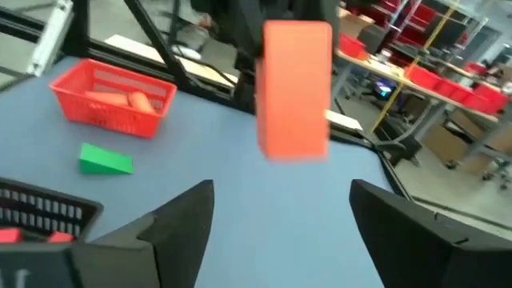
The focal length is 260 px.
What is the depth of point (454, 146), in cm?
297.4
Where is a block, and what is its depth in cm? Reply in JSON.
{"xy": [102, 161], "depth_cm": 32.5}
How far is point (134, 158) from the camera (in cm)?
37.2
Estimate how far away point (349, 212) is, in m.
0.45
